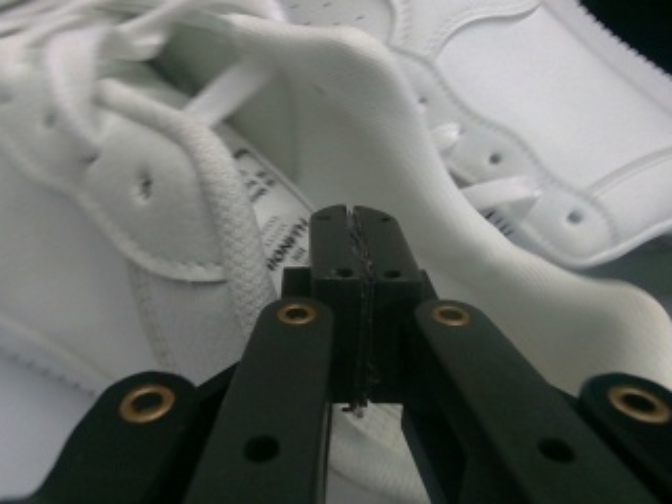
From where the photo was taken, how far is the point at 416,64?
5.94 inches

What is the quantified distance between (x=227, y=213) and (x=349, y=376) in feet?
0.145

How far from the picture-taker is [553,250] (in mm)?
148

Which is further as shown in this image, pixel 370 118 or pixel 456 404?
pixel 370 118

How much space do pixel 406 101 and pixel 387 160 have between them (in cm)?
1.5

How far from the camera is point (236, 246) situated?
0.101 m

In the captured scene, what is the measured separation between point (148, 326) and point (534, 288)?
10.3 cm

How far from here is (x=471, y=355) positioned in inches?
2.68

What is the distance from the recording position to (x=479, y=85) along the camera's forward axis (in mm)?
152

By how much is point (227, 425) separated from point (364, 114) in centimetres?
8.0

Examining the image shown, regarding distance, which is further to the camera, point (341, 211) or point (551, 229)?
point (551, 229)

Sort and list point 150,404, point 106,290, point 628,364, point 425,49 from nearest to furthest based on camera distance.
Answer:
1. point 150,404
2. point 628,364
3. point 106,290
4. point 425,49

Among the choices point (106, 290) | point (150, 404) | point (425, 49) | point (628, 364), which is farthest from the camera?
point (425, 49)

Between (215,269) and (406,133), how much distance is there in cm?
5.7

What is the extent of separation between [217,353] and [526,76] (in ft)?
0.440

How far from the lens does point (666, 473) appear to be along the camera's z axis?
0.052 meters

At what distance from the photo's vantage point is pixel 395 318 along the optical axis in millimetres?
85

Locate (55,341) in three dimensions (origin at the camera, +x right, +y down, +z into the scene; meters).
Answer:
(-0.083, 0.026, 0.130)

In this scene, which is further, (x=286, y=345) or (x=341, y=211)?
(x=341, y=211)

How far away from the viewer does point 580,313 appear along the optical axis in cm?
11.2

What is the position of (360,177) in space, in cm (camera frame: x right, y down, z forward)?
(0.7, -2.1, 12.6)

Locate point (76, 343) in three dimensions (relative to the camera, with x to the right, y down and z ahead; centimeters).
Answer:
(-7.6, 2.7, 13.0)

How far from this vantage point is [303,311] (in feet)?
0.258
